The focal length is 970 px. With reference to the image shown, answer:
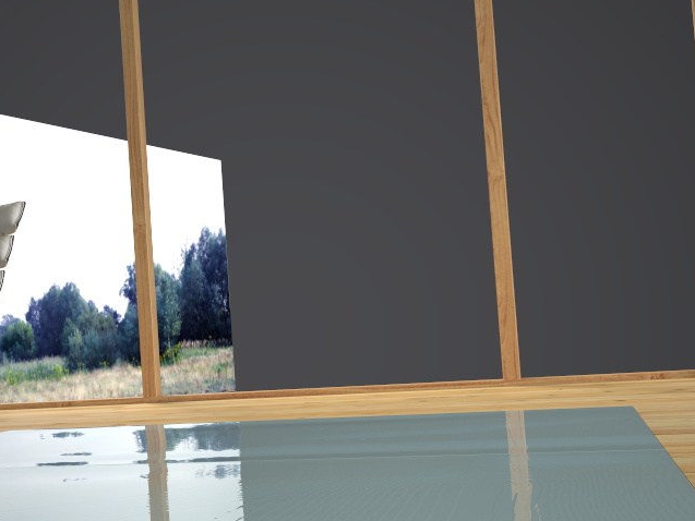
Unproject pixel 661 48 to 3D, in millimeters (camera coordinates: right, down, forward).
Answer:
(1449, -980, 4638)

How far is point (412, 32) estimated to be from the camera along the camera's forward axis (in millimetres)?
4891

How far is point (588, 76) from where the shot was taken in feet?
15.4

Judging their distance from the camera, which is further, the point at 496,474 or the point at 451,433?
the point at 451,433

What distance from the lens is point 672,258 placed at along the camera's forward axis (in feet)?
15.0

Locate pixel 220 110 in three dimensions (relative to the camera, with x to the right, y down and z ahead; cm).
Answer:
(-67, -79, 509)

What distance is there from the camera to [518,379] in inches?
184

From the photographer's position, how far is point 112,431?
3.57 m

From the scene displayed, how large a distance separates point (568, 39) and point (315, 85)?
1248mm

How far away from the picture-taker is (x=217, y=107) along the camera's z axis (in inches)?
201

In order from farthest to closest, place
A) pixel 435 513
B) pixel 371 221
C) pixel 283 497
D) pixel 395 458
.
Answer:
pixel 371 221 → pixel 395 458 → pixel 283 497 → pixel 435 513

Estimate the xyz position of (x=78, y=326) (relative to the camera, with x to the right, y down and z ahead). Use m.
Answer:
(-1.48, 0.36, 5.20)

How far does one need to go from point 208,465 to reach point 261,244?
2.63 metres

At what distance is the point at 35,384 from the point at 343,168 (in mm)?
2082

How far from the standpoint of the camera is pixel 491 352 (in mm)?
4726

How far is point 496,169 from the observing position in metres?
4.75

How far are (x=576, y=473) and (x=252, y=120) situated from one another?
11.1 ft

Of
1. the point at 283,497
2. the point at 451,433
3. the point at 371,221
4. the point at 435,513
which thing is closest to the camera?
the point at 435,513

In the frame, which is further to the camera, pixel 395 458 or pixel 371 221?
pixel 371 221

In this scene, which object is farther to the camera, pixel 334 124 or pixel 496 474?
pixel 334 124

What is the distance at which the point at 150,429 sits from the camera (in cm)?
353

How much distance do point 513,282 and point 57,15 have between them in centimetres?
289

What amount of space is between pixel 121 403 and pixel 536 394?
7.35 feet
